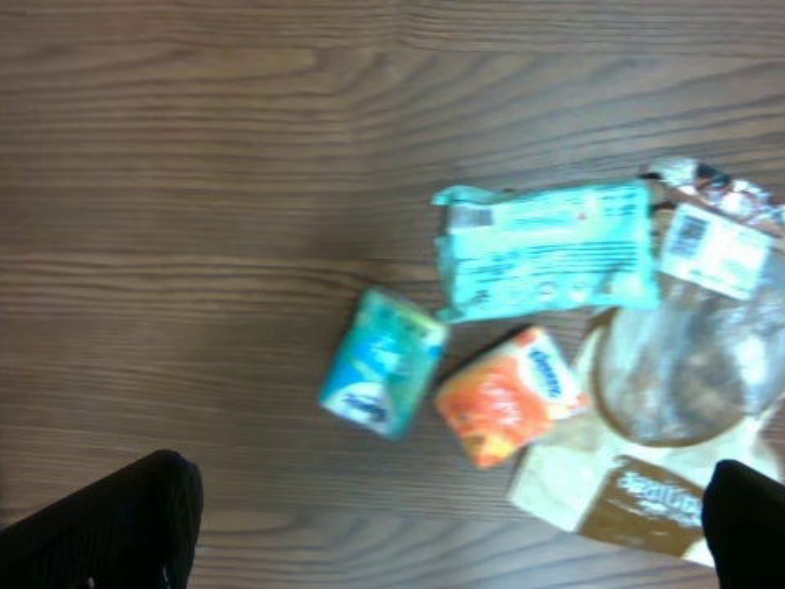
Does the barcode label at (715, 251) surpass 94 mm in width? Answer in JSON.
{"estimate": false}
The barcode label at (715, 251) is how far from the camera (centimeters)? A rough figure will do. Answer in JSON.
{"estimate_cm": 28}
